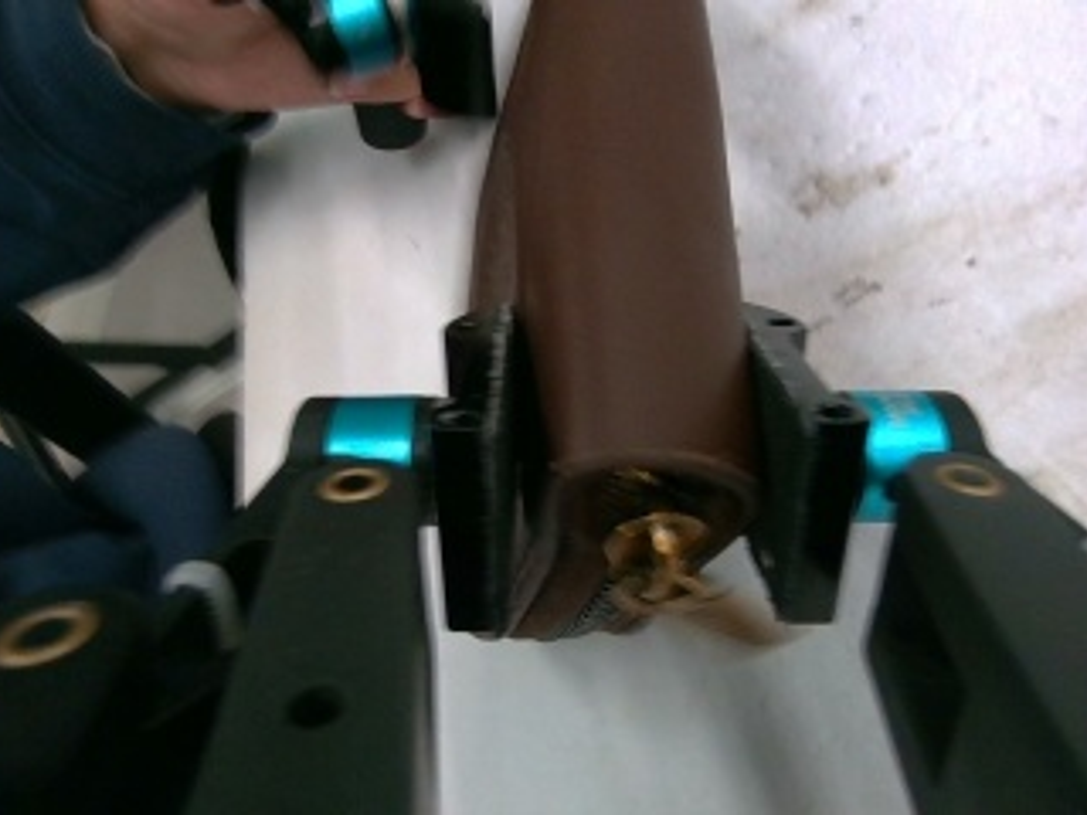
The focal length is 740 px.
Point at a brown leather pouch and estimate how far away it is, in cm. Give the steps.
Location: (602, 232)
Endpoints: (520, 322), (739, 297)
Apparent span = √((739 - 520)² + (322 - 297)²) = 220 px
True span ≈ 3.1 cm
Depth = focal length · true span / apparent span = 740 · 3.1 / 220 = 10.4 cm
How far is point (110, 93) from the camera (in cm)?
26.0
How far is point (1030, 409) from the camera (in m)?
0.120
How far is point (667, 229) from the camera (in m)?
0.103
